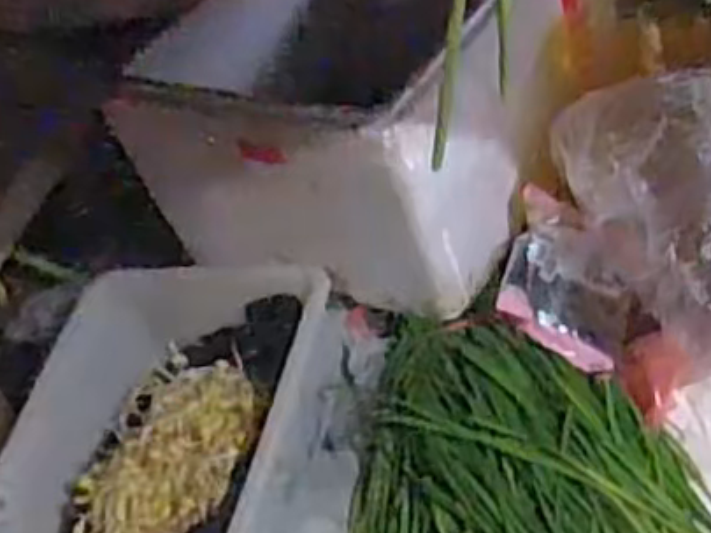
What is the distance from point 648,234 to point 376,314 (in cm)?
29.2

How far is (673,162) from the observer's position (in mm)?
787

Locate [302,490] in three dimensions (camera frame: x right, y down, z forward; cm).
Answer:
(-4.0, 19.0, 89.7)

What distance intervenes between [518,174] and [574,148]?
120mm

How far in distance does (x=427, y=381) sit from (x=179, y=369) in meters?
0.254

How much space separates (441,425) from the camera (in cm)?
84.2

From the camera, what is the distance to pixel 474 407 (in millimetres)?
839

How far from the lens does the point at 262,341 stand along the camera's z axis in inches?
39.19

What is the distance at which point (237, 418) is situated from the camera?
917 millimetres

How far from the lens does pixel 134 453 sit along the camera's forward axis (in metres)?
0.922

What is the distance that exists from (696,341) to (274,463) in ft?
1.167

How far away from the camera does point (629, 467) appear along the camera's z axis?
80.8cm

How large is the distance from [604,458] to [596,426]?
0.029 metres

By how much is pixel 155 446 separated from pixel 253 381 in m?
0.102

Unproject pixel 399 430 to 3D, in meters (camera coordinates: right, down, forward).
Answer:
(0.038, 0.136, 0.861)

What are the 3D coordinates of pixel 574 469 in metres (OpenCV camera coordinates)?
(0.172, 0.162, 0.797)

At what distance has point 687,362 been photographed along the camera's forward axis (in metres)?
0.816

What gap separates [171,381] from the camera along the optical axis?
98.8 cm
